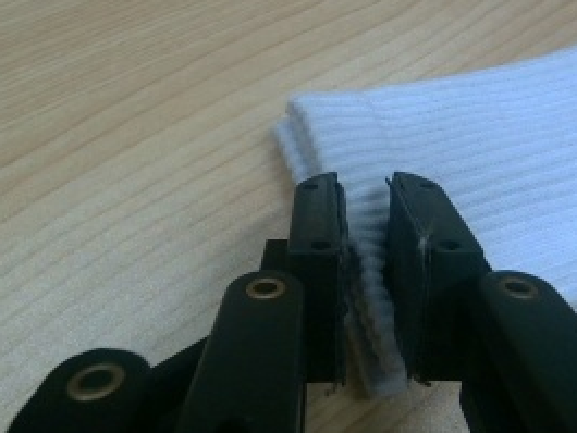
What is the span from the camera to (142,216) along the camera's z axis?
12.2cm

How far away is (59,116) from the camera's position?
0.136 meters

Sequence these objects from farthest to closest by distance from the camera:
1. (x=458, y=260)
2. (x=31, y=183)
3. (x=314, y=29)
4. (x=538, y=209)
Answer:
1. (x=314, y=29)
2. (x=31, y=183)
3. (x=538, y=209)
4. (x=458, y=260)

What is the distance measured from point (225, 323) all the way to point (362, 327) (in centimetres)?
3.8

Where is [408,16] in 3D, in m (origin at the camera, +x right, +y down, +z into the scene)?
(0.040, -0.067, 0.152)

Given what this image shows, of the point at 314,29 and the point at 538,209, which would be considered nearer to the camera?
the point at 538,209

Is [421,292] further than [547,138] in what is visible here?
No

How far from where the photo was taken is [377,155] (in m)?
0.109

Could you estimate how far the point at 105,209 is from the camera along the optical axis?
12.3 centimetres

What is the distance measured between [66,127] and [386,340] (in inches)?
4.09

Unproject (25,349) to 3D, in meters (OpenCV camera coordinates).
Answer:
(-0.058, 0.029, 0.108)

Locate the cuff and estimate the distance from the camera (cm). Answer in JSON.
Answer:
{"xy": [512, 168], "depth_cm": 10.9}

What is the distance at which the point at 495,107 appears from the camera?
12.2 centimetres

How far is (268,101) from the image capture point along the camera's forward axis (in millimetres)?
137

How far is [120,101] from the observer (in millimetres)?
138

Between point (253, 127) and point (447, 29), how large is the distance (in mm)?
74

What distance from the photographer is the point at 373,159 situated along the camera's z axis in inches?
4.25

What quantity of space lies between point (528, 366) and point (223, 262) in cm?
7.6
